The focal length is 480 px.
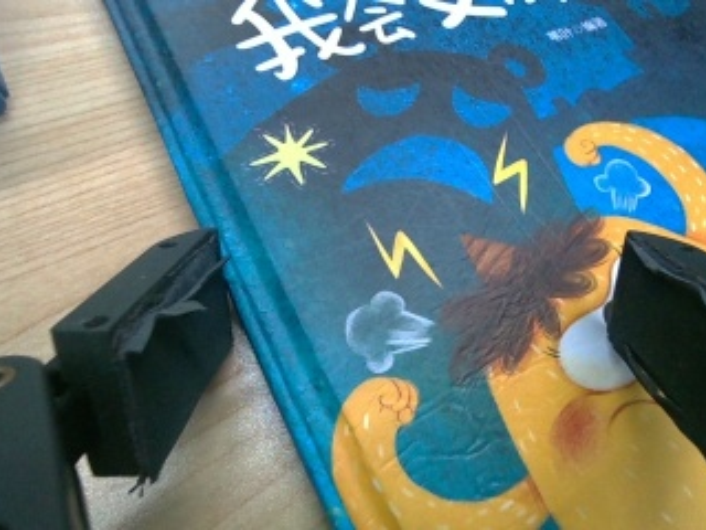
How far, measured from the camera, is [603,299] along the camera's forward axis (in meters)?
0.101

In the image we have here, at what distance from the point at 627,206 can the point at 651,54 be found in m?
0.060

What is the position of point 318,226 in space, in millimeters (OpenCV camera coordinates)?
(-7, -9, 107)

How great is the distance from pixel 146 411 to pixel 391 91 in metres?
0.095

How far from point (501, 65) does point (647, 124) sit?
0.141 ft

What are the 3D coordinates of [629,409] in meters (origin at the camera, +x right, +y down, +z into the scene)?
(0.055, 0.029, 0.091)

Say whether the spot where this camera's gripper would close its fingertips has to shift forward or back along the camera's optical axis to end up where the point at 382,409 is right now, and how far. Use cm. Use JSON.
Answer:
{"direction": "back", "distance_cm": 2.0}

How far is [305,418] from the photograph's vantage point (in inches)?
3.54

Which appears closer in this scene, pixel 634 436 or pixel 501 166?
pixel 634 436

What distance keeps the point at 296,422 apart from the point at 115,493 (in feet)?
0.112

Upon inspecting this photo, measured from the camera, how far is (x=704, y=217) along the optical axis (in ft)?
0.366

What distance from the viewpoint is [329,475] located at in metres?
0.086

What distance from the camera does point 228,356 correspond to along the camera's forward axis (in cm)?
10.0

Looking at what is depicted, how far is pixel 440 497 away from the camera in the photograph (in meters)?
0.084

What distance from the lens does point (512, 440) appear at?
0.088 m

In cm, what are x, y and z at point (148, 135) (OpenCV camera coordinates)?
(-5.1, -3.3, 12.4)

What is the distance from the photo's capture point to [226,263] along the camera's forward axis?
0.102 metres

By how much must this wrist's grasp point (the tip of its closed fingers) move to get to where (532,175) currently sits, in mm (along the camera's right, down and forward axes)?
(26, -24, 4)

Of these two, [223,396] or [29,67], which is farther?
[29,67]

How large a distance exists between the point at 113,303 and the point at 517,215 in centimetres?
8.4

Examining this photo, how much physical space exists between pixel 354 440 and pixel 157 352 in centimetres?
3.9

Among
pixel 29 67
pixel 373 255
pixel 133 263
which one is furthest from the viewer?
pixel 29 67

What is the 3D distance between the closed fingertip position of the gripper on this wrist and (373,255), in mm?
16

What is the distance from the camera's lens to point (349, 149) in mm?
116

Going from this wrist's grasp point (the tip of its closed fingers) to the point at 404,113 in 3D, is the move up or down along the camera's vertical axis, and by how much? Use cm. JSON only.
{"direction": "up", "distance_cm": 4.1}

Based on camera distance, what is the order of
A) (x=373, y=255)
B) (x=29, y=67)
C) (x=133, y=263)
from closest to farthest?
(x=133, y=263) < (x=373, y=255) < (x=29, y=67)

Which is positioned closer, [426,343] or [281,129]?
[426,343]
